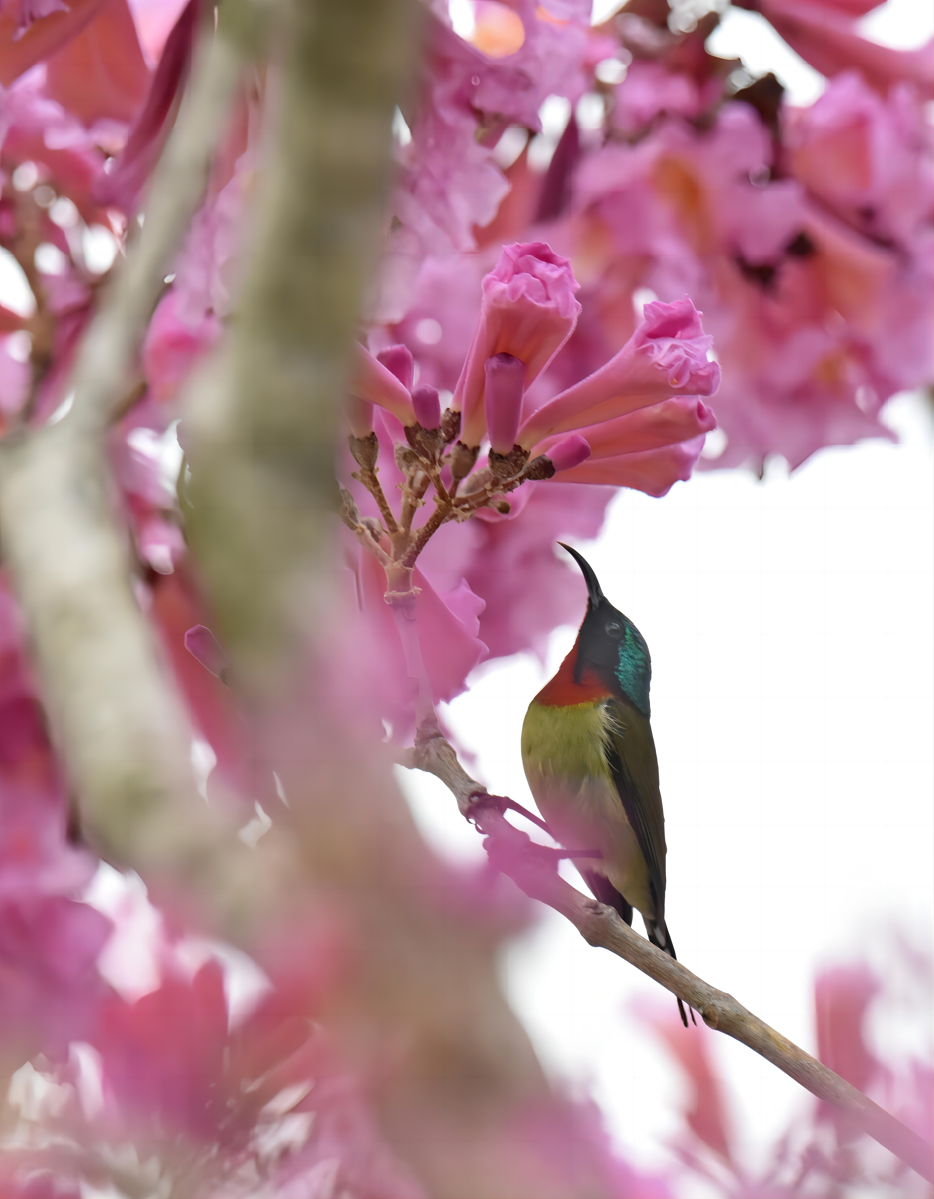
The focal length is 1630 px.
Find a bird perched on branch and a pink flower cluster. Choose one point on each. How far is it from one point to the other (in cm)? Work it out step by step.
Bird perched on branch: pixel (605, 762), depth ≈ 34.6 cm
Pink flower cluster: pixel (520, 415), depth ≈ 33.2 cm
Offset in the image plane ≈ 7.4 cm
Depth offset = 34.6 - 33.2 = 1.4 cm
Total distance = √(offset in the image plane² + depth offset²) = √(7.4² + 1.4²) = 7.5 cm
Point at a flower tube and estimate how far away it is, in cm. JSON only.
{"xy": [517, 323], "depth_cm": 31.4}
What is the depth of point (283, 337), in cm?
38.9
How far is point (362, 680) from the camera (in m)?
0.360
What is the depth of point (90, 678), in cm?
41.7
